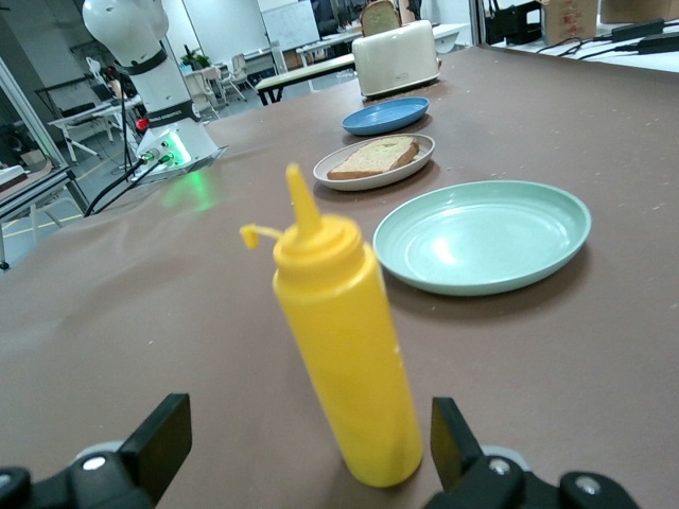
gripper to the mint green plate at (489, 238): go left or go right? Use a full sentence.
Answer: The mint green plate at (489, 238) lies to the gripper's right.
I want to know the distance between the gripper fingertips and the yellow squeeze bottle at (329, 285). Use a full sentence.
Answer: From the end effector fingertips to the yellow squeeze bottle at (329, 285) it is 49mm.
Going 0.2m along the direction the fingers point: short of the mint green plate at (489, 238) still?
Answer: yes
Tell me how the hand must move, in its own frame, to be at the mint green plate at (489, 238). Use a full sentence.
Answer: Measured from the fingertips in the end effector's frame, the mint green plate at (489, 238) lies 159mm right, 49mm up and 248mm forward.
